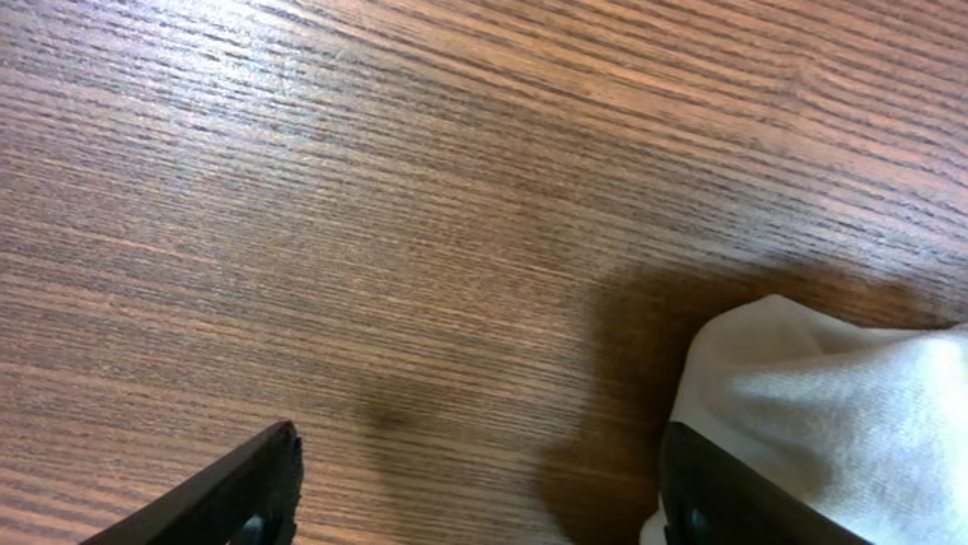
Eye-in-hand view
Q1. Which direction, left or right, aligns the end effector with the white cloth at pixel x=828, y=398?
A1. right

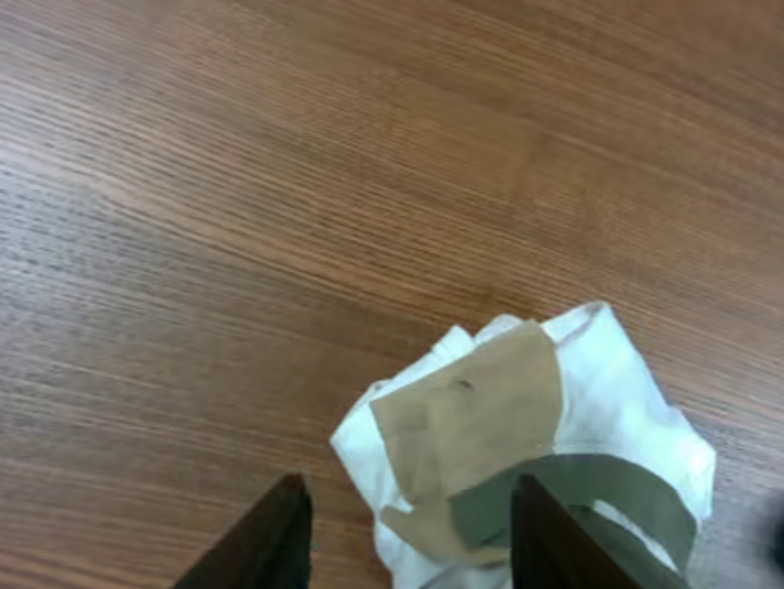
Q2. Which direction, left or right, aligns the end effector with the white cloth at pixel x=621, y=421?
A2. right

